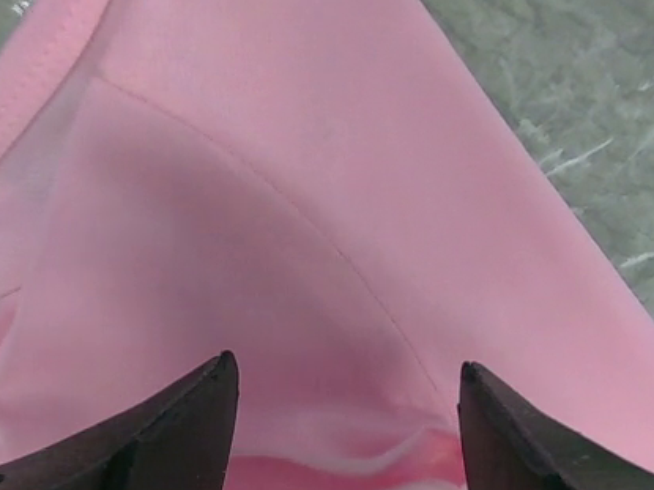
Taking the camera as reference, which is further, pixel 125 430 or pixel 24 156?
pixel 24 156

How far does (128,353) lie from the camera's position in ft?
0.607

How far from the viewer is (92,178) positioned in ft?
0.583

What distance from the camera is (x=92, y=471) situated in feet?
0.260

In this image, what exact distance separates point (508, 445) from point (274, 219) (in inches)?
4.49

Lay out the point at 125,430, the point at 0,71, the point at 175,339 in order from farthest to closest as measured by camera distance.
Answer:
the point at 175,339
the point at 0,71
the point at 125,430

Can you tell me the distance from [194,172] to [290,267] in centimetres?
4.0

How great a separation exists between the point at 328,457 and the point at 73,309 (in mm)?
91

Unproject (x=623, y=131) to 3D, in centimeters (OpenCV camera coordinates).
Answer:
(10.9, -4.2, 22.4)

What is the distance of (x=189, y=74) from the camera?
18.1 centimetres

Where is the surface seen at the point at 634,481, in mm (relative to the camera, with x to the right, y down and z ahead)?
(40, 30, 74)

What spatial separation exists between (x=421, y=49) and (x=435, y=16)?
11 millimetres

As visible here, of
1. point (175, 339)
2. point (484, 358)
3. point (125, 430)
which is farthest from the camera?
point (484, 358)

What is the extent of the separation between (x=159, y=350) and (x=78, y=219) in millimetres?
44

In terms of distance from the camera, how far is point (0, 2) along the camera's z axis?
0.550 feet

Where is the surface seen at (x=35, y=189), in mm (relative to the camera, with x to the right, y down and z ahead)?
(-79, -15, 174)

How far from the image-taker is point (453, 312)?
0.701 ft

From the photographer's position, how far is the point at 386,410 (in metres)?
0.209

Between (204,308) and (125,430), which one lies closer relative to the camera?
(125,430)

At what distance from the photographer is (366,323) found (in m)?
0.205

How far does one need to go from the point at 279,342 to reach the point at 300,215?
4.1 cm

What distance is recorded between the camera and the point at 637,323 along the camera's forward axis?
0.237 metres

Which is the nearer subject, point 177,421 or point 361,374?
point 177,421
